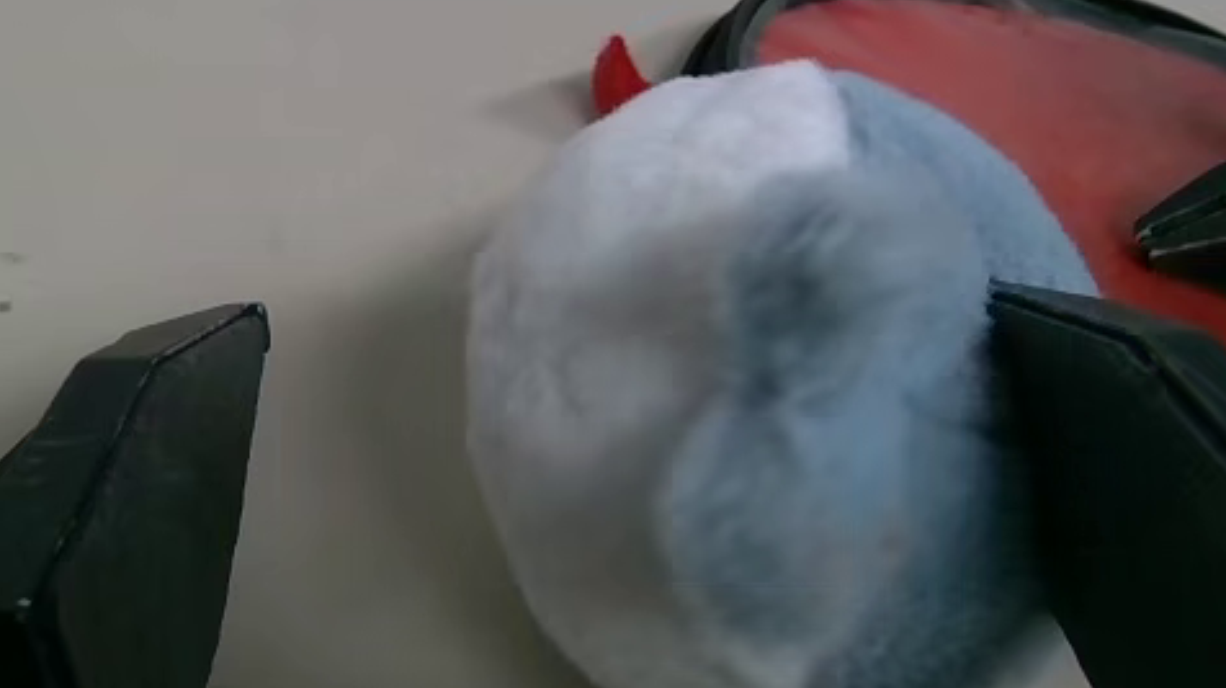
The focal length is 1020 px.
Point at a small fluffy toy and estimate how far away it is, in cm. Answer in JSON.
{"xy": [745, 444], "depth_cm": 7.4}
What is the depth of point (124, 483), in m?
0.068
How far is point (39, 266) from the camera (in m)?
0.144
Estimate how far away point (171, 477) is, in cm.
7.6
